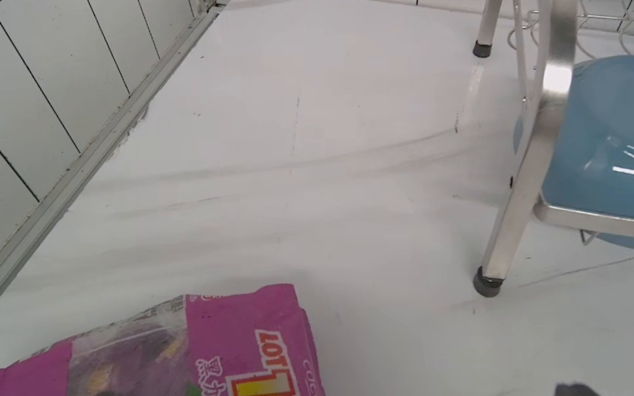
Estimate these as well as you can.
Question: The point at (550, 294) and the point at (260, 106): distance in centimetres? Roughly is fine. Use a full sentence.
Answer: The point at (550, 294) and the point at (260, 106) are 25 centimeters apart.

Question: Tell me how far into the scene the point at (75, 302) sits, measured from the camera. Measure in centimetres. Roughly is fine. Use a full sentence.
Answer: The point at (75, 302) is at a depth of 28 centimeters.

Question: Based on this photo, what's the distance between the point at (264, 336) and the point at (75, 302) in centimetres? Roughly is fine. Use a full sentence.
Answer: The direct distance between the point at (264, 336) and the point at (75, 302) works out to 14 centimeters.

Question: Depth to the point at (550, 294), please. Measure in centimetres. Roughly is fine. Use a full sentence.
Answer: The point at (550, 294) appears at a camera distance of 26 centimeters.

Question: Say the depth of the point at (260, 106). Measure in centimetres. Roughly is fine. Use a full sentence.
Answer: Measured from the camera, the point at (260, 106) is 38 centimeters away.

